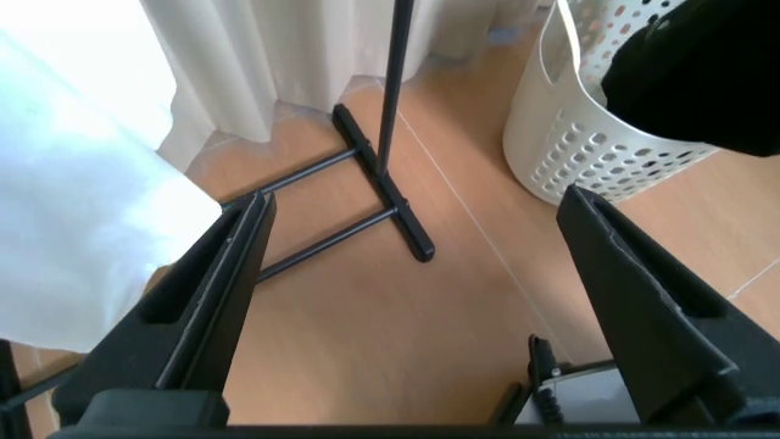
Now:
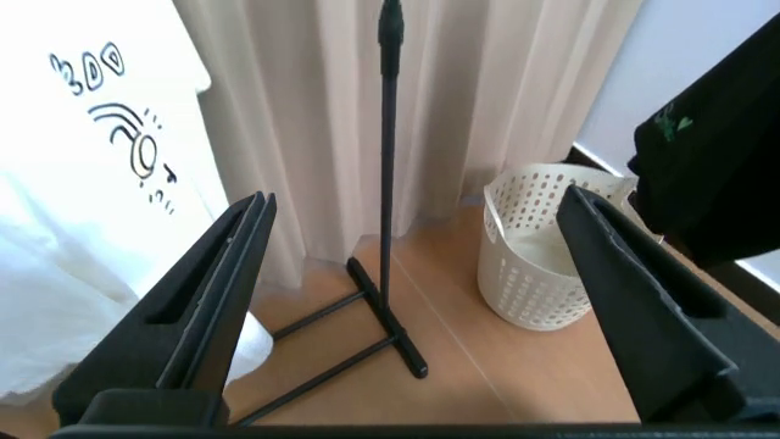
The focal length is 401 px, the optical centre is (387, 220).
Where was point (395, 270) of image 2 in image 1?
[396, 123]
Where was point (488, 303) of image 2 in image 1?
[514, 171]
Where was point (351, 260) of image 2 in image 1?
[338, 108]
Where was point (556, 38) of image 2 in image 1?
out of view
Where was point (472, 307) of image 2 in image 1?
[493, 177]
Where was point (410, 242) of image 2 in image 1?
[418, 88]
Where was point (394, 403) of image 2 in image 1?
[389, 290]
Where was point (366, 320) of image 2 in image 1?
[355, 184]
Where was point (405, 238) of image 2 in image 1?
[412, 82]
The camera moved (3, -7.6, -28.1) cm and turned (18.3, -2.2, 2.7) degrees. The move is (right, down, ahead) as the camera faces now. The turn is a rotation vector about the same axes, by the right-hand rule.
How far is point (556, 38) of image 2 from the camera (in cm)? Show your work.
Match in image 1: out of view, so can't triangulate
Depth by eye ~ 104.0 cm
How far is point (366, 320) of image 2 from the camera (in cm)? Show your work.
Match in image 1: (355, 184)
Lens distortion: small
With the camera's turn undone = (355, 184) rotated by (-18.3, 2.2, -2.7) degrees = (371, 315)
Parallax in x = 371 - 366 = 5 px, too small to triangulate
Depth by eye ~ 112.0 cm
